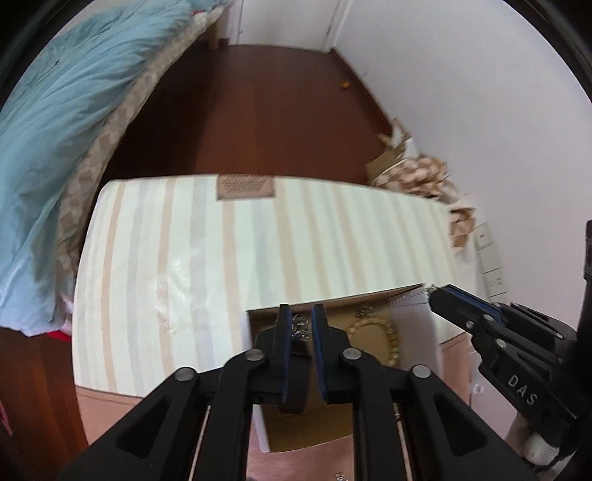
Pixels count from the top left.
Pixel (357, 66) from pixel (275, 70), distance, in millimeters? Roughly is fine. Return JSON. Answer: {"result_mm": 626}
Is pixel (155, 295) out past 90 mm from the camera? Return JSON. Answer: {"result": true}
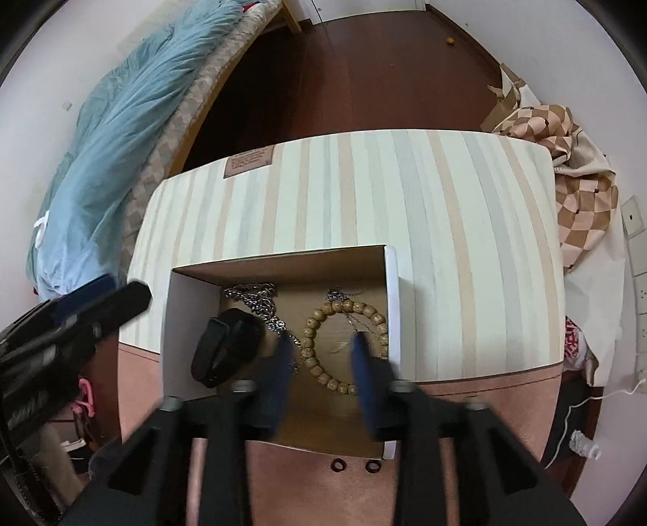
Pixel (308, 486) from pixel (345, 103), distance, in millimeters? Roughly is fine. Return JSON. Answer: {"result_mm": 1143}
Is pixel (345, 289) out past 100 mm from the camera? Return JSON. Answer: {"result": true}
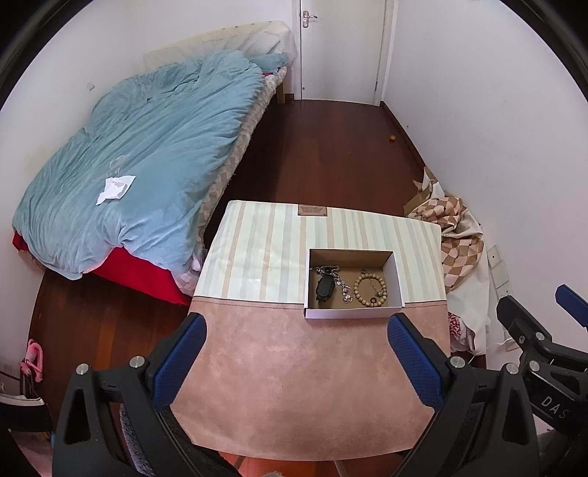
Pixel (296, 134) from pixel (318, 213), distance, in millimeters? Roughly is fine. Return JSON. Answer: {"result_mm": 1317}
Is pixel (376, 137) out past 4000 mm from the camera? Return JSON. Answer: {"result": false}
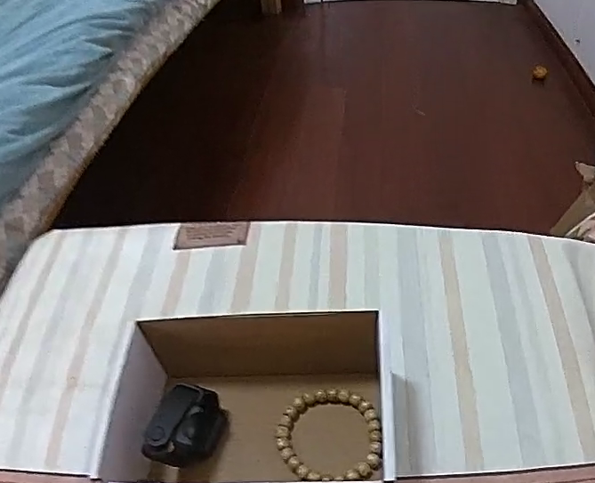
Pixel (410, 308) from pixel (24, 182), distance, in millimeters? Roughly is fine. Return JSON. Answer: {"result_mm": 541}
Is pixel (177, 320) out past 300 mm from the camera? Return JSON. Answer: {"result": true}
